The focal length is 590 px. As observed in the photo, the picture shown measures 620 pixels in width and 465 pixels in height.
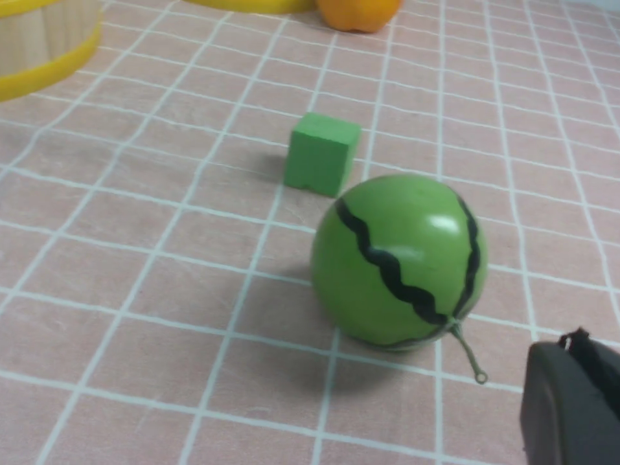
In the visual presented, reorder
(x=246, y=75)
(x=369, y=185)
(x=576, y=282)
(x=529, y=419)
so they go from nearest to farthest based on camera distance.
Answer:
(x=529, y=419), (x=369, y=185), (x=576, y=282), (x=246, y=75)

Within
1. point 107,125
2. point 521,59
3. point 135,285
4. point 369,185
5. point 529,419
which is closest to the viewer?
point 529,419

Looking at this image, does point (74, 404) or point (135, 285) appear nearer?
point (74, 404)

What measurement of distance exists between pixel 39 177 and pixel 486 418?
0.264 meters

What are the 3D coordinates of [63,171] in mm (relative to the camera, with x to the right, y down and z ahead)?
(-139, -35, 340)

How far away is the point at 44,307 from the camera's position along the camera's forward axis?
26.5 cm

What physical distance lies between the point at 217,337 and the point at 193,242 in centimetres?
6.4

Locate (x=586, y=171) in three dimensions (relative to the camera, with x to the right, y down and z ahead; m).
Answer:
(0.197, -0.043, 0.415)

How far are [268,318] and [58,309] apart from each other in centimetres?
9.3

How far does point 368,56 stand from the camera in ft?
1.683

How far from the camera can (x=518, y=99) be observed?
0.490m

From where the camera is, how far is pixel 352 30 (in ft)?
1.774

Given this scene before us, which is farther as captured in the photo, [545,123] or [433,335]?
[545,123]

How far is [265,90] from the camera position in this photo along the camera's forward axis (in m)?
0.443

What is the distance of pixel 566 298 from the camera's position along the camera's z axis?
1.026ft

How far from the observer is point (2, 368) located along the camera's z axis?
0.787 feet

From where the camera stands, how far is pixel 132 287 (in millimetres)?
280

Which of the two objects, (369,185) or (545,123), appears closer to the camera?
(369,185)

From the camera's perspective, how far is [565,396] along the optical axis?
8.8cm

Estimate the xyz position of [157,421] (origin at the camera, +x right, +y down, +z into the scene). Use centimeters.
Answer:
(-5.9, 7.4, 23.0)

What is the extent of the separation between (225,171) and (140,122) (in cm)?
7.4

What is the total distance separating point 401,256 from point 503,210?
170mm

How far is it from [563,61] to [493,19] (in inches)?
3.94
